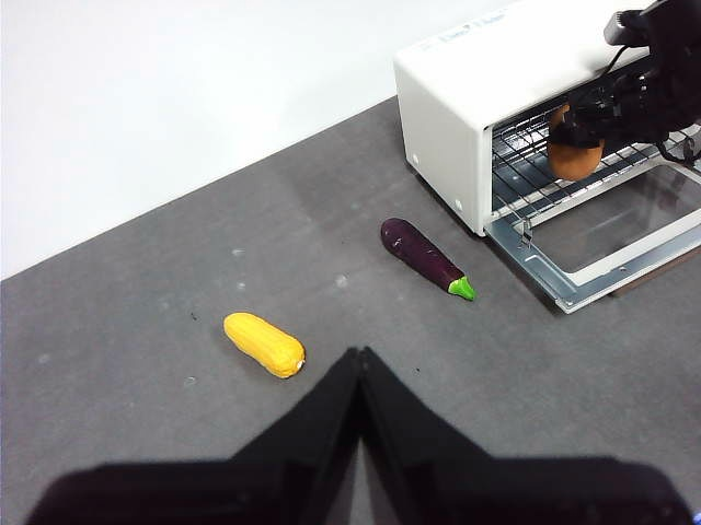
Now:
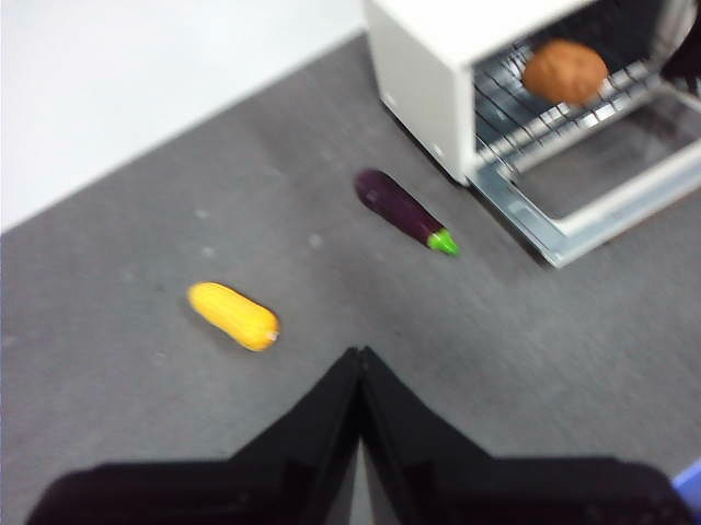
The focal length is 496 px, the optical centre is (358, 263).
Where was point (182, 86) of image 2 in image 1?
[227, 138]
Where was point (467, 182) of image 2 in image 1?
[484, 233]
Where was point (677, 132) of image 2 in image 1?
[677, 203]
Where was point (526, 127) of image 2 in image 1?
[539, 187]
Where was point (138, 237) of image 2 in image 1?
[175, 270]
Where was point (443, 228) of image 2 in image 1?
[462, 274]
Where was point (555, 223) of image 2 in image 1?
[567, 274]
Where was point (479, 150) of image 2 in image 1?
[496, 206]
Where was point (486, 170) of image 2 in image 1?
[503, 223]
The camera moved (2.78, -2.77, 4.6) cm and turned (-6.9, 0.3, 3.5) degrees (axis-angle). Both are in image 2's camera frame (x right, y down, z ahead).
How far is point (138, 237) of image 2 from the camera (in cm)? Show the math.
In image 1: (175, 270)
Lens distortion: small
Corrected for the turn = (175, 270) rotated by (6.9, -0.3, -3.5) degrees = (170, 221)
Disparity in x = 170 − 138 = 32 px
Pixels from centre = 170 − 358 = -188 px
Depth = (focal length × move right − pixels from centre × move ahead) ÷ disparity = (496 × 2.78 − (-188) × 4.6) ÷ 32 = (1378.88 − (-864.8)) ÷ 32 = 2243.68 ÷ 32 = 70.1 cm
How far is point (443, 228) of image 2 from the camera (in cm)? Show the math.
In image 1: (462, 274)
Lens distortion: small
Corrected for the turn = (462, 274) rotated by (6.9, -0.3, -3.5) degrees = (458, 208)
Disparity in y = 208 − 228 = -20 px
Pixels from centre = 208 − 263 = -55 px
Depth = (focal length × move down − pixels from centre × move ahead) ÷ disparity = (496 × (-2.77) − (-55) × 4.6) ÷ (-20) = (-1373.92 − (-253)) ÷ (-20) = -1120.92 ÷ (-20) = 56.0 cm
